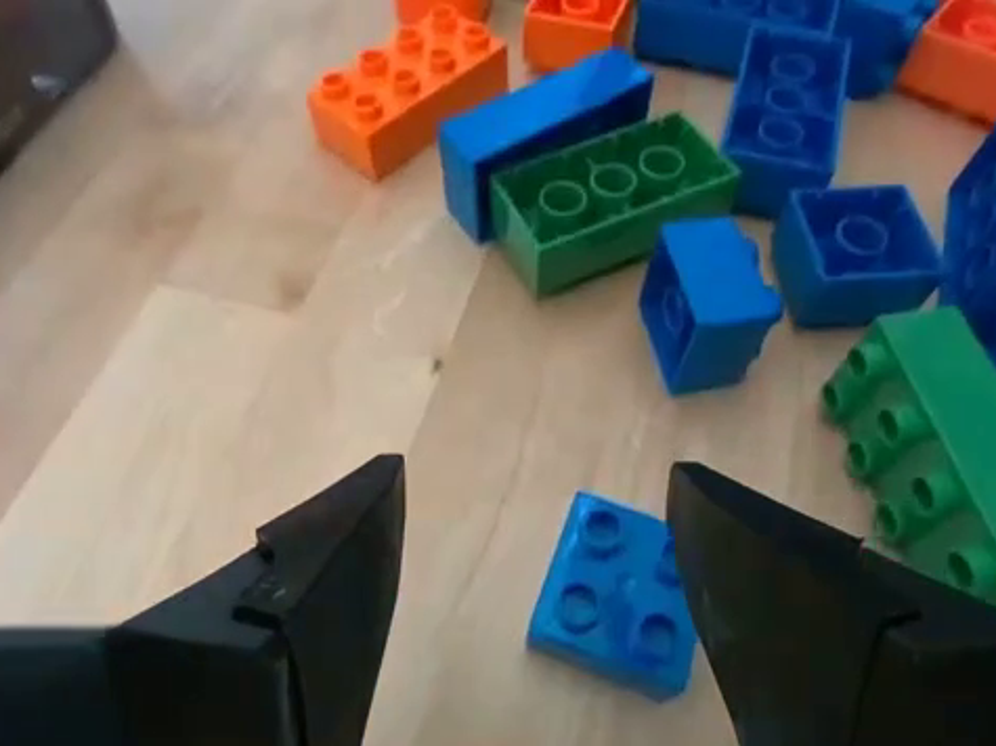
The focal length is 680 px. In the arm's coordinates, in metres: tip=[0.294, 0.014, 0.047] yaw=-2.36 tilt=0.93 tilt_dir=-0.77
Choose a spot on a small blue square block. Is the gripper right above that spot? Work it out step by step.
Small blue square block: pixel (607, 596)
Where the gripper would land: (531, 591)
Error right in the picture ≈ 0.016 m
Error up in the picture ≈ -0.003 m
Picture right, in the arm's axes = (cos(yaw), sin(yaw)) = (cos(-2.36), sin(-2.36)) = (-0.710, -0.704)
Picture up, in the arm's axes = (-sin(yaw), cos(yaw)) = (0.704, -0.710)
Move = error right * picture right + error up * picture up = 0.016 * (-0.710, -0.704) + (-0.003) * (0.704, -0.710) = (-0.013, -0.009) m
Target = tip + move = (0.294, 0.014) + (-0.013, -0.009) = (0.281, 0.005) m
Distance to move = sqrt((-0.013)^2 + (-0.009)^2) = 0.016 m
Lined up (within 0.02 m)? 0.016 < 0.02, so yes
